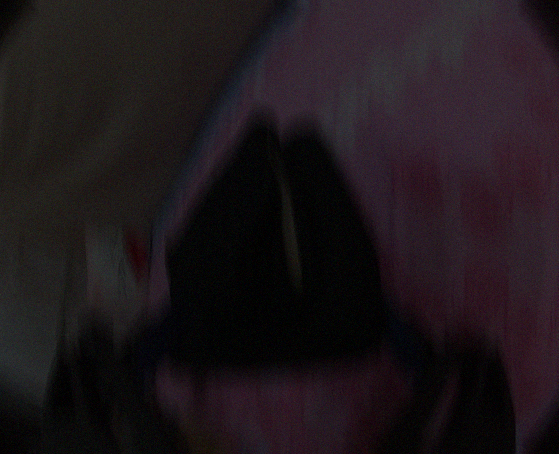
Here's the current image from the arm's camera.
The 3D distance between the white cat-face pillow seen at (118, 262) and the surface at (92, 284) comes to 19.2 centimeters.
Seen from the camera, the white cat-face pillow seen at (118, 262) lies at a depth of 72.3 centimeters.
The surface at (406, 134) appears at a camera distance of 10.8 centimeters.
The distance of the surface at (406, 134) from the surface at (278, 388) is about 20.0 centimeters.
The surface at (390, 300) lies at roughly 9.1 centimeters from the camera.
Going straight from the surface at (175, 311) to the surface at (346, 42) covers 27.9 centimeters.
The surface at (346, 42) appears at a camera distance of 16.6 centimeters.
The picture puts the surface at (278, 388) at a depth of 13.9 centimeters.
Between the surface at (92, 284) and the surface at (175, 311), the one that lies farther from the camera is the surface at (92, 284).
